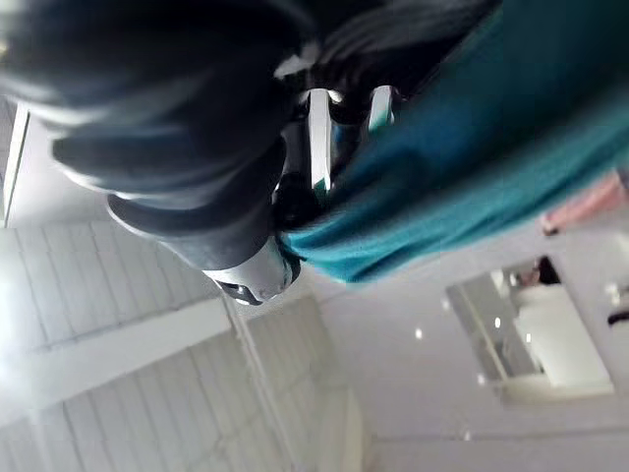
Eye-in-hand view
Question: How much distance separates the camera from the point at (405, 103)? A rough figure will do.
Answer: 0.06 metres

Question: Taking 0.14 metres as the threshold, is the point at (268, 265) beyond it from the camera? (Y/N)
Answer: N

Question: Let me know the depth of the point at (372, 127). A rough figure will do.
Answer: 0.09 metres

